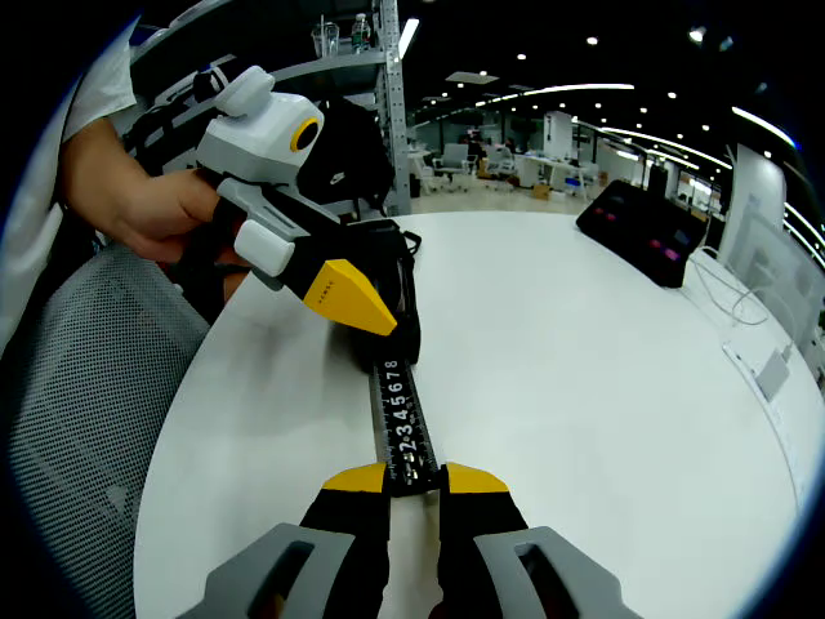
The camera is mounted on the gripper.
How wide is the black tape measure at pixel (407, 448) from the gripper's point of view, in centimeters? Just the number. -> 2.3
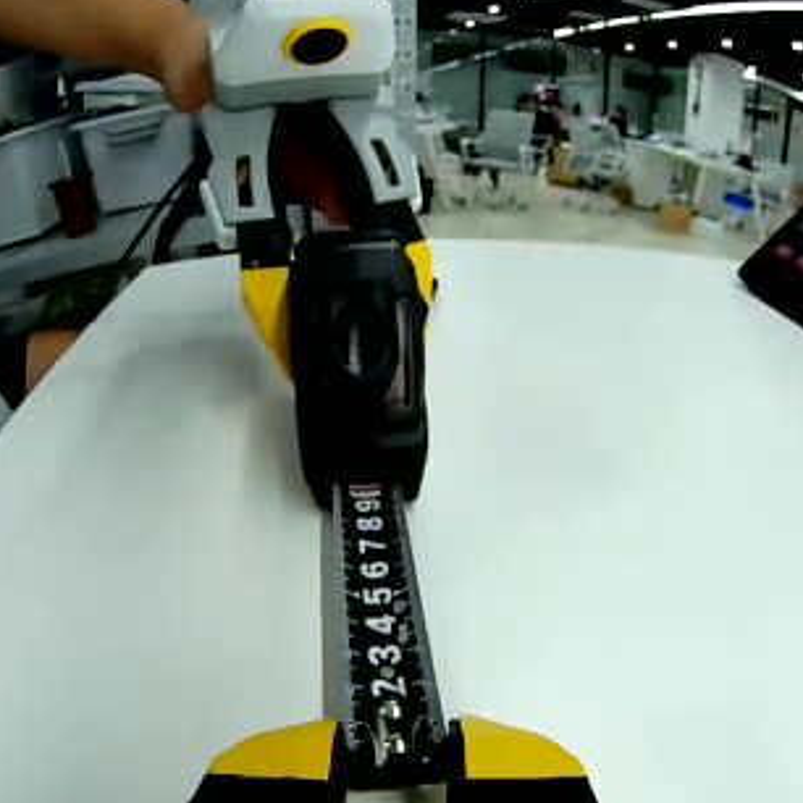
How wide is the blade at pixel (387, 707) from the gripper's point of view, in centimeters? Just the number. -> 2.4
